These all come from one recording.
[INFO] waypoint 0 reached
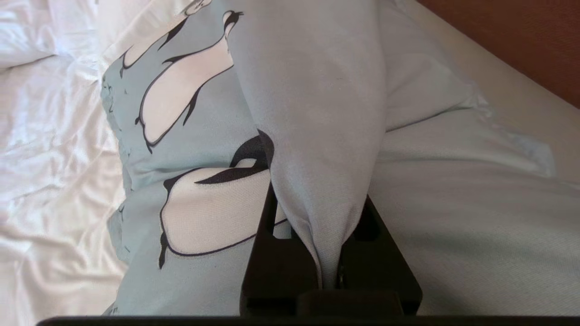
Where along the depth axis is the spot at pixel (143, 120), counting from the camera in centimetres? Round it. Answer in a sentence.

The spot at pixel (143, 120) has a depth from the camera of 22 cm.

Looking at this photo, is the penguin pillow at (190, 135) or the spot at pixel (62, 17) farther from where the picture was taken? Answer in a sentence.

Between the penguin pillow at (190, 135) and the spot at pixel (62, 17), the one lying at greater depth is the spot at pixel (62, 17).

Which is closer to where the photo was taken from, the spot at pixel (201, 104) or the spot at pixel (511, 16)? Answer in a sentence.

Weighing the spot at pixel (201, 104) against the spot at pixel (511, 16) for camera distance, the nearer is the spot at pixel (201, 104).

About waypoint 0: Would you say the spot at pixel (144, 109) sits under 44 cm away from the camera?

Yes

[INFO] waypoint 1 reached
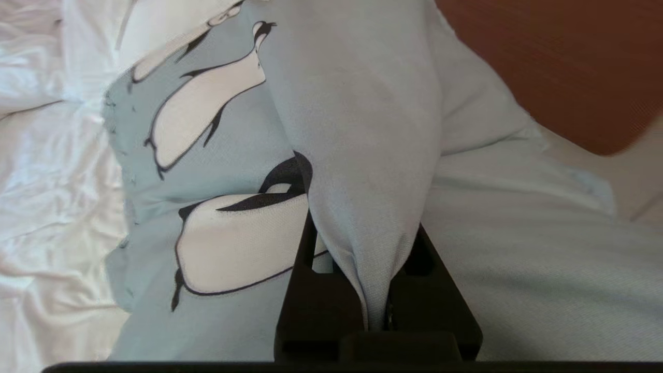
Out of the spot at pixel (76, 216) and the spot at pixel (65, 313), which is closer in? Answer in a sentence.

Between the spot at pixel (76, 216) and the spot at pixel (65, 313), the lens is nearest to the spot at pixel (65, 313).

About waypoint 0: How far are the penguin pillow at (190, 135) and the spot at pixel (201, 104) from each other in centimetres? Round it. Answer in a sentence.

A string stretched from the penguin pillow at (190, 135) to the spot at pixel (201, 104) would measure 2 cm.

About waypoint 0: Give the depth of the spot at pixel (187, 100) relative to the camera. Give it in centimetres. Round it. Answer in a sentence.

The distance from the camera to the spot at pixel (187, 100) is 19 cm.

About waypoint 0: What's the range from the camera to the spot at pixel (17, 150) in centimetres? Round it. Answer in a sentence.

The spot at pixel (17, 150) sits 67 cm from the camera.

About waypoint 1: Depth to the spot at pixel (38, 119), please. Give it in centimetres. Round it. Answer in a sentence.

The spot at pixel (38, 119) sits 88 cm from the camera.

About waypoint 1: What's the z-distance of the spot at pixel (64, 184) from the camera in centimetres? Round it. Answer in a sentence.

The distance between the camera and the spot at pixel (64, 184) comes out to 73 cm.

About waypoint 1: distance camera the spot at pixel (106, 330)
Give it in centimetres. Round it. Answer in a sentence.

The z-distance from the camera to the spot at pixel (106, 330) is 52 cm.

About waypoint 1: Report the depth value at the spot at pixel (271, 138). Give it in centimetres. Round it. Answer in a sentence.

The spot at pixel (271, 138) appears at a camera distance of 17 cm.

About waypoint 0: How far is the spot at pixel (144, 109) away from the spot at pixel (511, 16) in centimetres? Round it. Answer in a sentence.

Measured point to point, the spot at pixel (144, 109) and the spot at pixel (511, 16) are 44 cm apart.

